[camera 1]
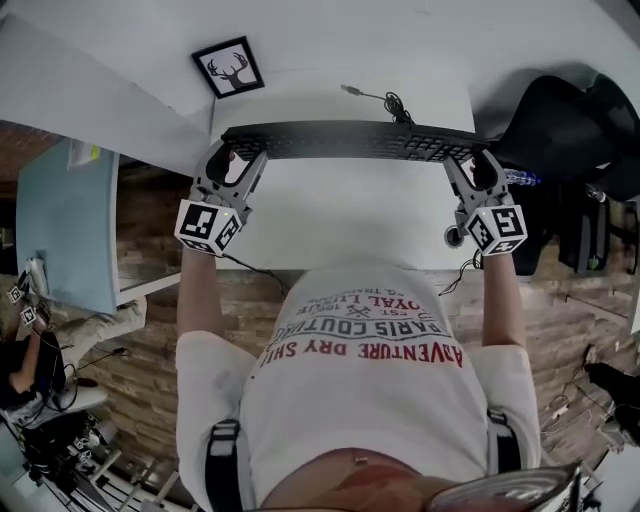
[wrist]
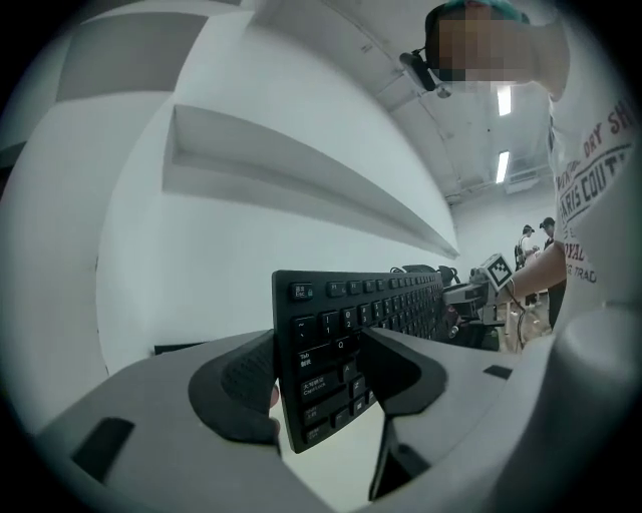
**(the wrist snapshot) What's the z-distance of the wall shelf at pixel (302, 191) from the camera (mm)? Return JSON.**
{"estimate_mm": 552}

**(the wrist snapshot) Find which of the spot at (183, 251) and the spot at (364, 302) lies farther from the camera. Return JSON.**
{"estimate": "spot at (183, 251)"}

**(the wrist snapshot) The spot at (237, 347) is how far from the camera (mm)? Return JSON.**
{"estimate_mm": 58}

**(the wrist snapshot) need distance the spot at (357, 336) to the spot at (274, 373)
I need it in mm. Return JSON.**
{"estimate_mm": 61}

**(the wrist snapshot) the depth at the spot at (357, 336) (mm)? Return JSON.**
{"estimate_mm": 100}

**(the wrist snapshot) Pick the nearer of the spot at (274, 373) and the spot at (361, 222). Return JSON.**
{"estimate": "spot at (274, 373)"}

